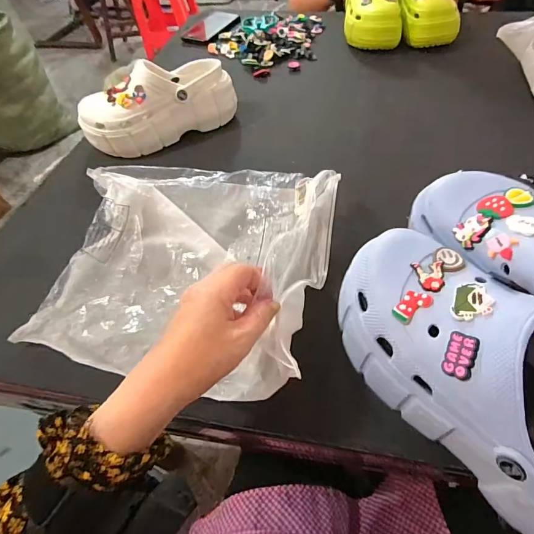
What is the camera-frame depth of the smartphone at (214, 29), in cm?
91.9
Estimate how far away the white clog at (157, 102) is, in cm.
60.7
